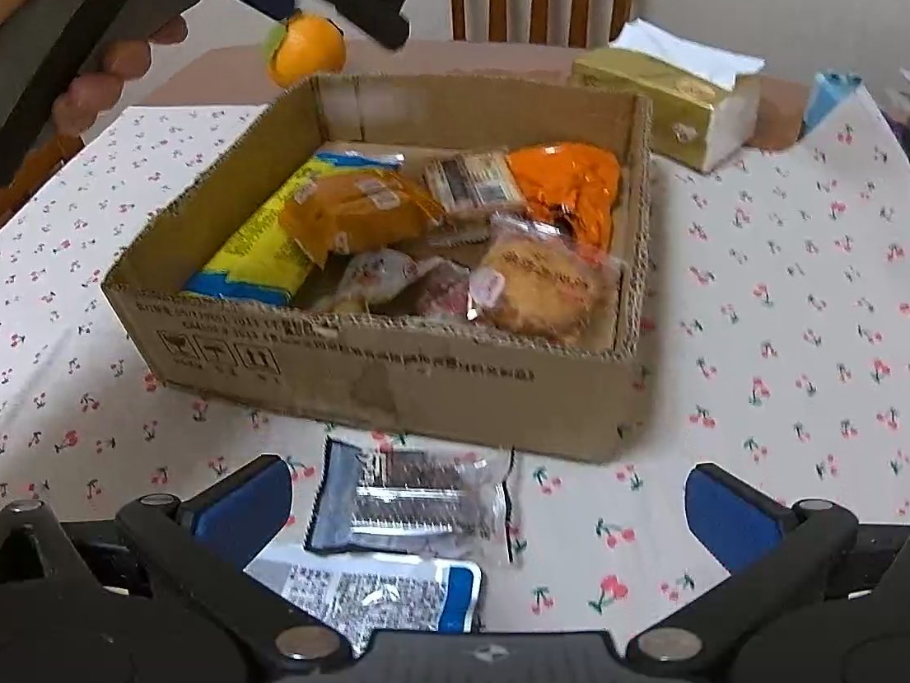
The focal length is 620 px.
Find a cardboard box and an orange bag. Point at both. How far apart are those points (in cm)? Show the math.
Cardboard box: at (472, 384), depth ≈ 24.7 cm
Orange bag: at (568, 183), depth ≈ 37.0 cm
Gap in the image plane ≈ 12.4 cm
Depth gap = 37.0 - 24.7 = 12.3 cm
Total distance = √(gap in the image plane² + depth gap²) = √(12.4² + 12.3²) = 17.5 cm
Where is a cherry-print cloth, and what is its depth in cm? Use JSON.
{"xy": [806, 347], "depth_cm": 32.1}
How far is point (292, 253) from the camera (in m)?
0.34
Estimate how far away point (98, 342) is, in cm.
34.1
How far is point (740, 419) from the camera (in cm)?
29.1
